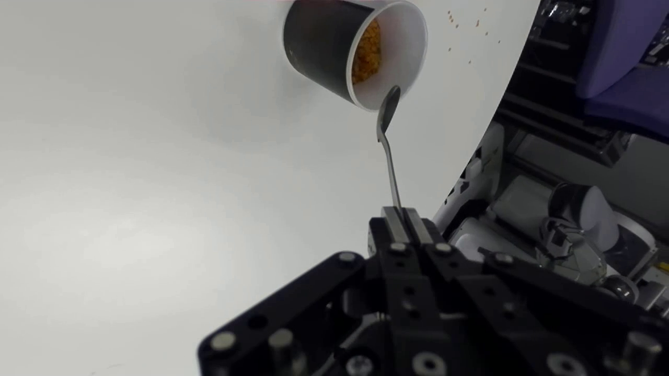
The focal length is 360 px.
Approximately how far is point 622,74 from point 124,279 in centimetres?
183.3

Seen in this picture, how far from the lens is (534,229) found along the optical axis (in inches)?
68.69

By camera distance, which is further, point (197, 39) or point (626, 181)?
point (626, 181)

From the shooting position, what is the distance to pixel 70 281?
32.8 cm

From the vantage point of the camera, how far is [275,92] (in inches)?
14.03

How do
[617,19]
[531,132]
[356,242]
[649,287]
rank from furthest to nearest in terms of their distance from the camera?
[531,132] → [649,287] → [617,19] → [356,242]

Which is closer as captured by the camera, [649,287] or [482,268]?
[482,268]

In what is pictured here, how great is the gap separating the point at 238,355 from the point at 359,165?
0.432 m

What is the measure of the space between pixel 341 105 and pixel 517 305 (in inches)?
14.03

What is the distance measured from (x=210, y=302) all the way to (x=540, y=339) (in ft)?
1.458

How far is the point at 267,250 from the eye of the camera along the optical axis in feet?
1.559

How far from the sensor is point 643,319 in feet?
0.304

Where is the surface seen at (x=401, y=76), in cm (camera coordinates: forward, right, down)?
(32.7, 6.6, -10.2)

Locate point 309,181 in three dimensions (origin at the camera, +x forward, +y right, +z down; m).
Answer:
(0.454, -0.025, -0.008)

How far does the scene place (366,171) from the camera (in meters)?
0.520

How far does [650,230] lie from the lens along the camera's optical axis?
2.137 m

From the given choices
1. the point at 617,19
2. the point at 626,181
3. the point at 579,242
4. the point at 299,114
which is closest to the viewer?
the point at 299,114

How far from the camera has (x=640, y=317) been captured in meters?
0.093

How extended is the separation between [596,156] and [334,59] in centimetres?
189.0

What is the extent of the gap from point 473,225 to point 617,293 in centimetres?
95.1

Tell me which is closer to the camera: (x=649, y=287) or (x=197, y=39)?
(x=197, y=39)

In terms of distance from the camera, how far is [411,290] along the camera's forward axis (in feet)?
0.315

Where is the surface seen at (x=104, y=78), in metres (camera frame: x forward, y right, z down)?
(0.263, -0.165, -0.081)
